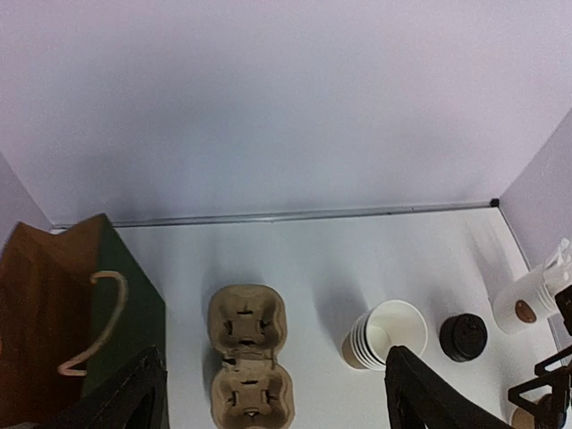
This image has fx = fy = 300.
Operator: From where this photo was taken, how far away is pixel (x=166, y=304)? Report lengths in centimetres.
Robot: 47.3 cm.
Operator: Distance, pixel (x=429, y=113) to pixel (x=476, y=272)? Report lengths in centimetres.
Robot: 37.2 cm.
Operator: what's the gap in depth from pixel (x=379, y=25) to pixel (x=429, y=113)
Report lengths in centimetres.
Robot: 12.8 cm.
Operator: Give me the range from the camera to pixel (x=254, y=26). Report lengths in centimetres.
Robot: 31.6 cm.
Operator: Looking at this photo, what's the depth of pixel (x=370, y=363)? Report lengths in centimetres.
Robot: 34.4 cm.
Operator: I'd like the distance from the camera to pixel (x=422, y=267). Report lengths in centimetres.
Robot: 56.2 cm.
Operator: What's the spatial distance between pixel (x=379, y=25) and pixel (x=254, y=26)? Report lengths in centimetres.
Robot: 15.9 cm.
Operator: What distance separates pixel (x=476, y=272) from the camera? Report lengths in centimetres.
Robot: 56.5 cm.
